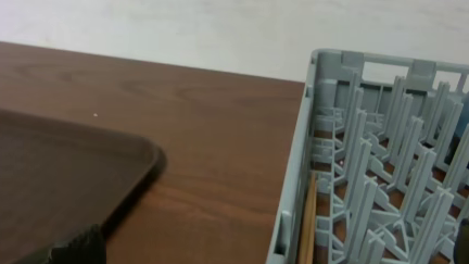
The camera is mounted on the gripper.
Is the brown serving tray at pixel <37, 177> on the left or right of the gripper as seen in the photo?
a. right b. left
b. left
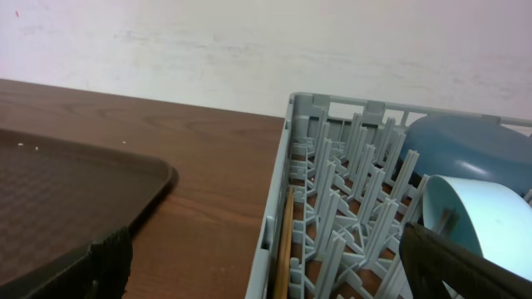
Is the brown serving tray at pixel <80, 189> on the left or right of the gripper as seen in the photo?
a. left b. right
a. left
